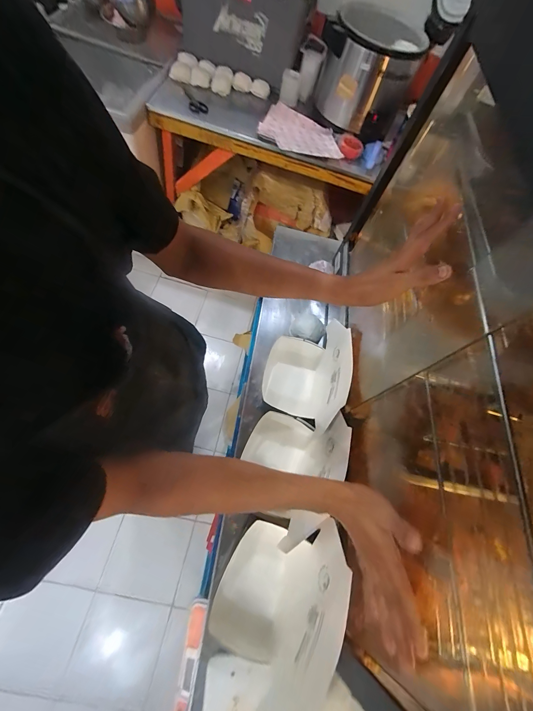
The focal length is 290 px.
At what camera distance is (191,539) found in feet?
4.69

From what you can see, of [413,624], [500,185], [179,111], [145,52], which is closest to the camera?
[413,624]

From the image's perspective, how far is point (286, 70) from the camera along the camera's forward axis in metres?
1.31

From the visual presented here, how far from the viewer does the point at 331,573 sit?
1.617ft

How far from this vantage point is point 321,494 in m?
0.39

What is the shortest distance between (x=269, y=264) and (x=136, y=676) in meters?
1.63

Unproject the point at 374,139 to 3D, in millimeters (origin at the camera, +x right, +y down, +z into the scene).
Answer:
(487, -974, 1316)

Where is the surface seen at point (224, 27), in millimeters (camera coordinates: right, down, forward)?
(-179, -1405, 1252)

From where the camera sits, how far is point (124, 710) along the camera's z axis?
1073 millimetres

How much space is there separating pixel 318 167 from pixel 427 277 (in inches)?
45.20

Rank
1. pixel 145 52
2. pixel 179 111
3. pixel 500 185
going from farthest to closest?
pixel 145 52, pixel 179 111, pixel 500 185

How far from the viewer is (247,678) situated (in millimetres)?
471

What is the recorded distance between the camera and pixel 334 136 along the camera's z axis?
50.76 inches

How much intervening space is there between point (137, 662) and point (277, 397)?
1291 mm

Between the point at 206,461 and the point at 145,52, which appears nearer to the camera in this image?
the point at 206,461

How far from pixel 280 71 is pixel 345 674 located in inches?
76.82

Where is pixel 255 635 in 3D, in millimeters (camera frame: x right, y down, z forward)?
(-18, 470, 490)

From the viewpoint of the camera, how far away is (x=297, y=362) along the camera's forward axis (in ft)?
2.42

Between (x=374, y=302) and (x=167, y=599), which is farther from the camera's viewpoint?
(x=167, y=599)

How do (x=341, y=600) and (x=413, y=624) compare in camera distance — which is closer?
(x=413, y=624)

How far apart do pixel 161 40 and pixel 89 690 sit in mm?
2691

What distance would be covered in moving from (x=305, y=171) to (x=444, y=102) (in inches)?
33.92

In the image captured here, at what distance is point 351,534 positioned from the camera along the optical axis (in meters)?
0.37
